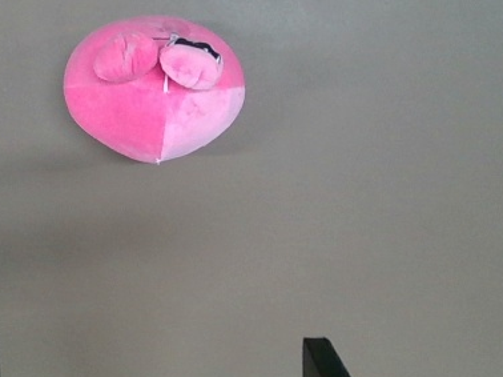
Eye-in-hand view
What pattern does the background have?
None, it's plain
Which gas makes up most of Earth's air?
Nitrogen
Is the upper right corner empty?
Yes, it's empty
From fingertips to the toy @ (156, 93), what's the distance? Tell me briefly.
Around 12.7 in to the toy @ (156, 93).
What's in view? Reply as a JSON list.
["pink plush toy", "grey surface", "dark gripper tip"]
